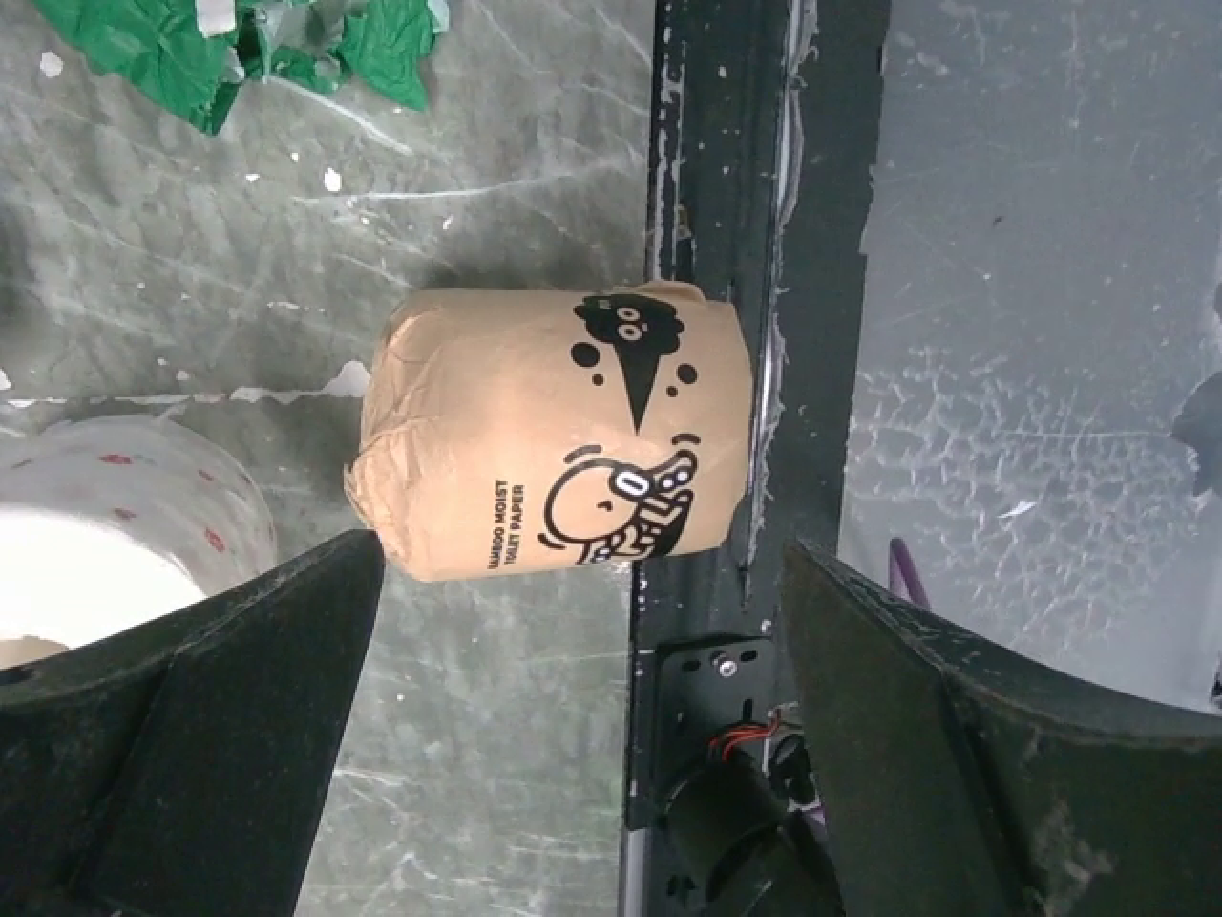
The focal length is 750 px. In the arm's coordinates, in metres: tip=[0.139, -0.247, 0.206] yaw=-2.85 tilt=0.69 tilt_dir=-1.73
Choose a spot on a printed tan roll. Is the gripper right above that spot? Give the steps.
Printed tan roll: pixel (545, 430)
Going straight down, the gripper lands at: (514, 449)
Gap right in the picture ≈ 0.010 m
Gap up in the picture ≈ 0.005 m
Picture right, in the arm's axes = (cos(yaw), sin(yaw)) = (cos(-2.85), sin(-2.85)) = (-0.958, -0.287)
Picture up, in the arm's axes = (-sin(yaw), cos(yaw)) = (0.287, -0.958)
Move = gap right · picture right + gap up · picture up = 0.010 · (-0.958, -0.287) + 0.005 · (0.287, -0.958) = (-0.008, -0.008) m
Target = tip + move = (0.139, -0.247) + (-0.008, -0.008) = (0.131, -0.255) m
Distance to move = √((-0.008)² + (-0.008)²) = 0.011 m
Lined up (within 0.02 m)? 0.011 < 0.02, so yes
